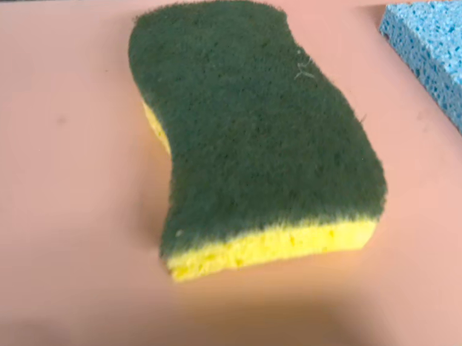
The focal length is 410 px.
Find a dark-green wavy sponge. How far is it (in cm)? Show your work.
Pixel: (249, 117)
Endpoints: (164, 146), (354, 114)
Size in the image = √((354 - 164)² + (146 - 114)²) = 193 px
Actual size ≈ 6.5 cm
Distance = focal length × actual size / size in the image = 410 × 6.5 / 193 = 13.8 cm
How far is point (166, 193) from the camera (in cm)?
14.1
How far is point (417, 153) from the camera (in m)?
0.165
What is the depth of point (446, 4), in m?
0.219
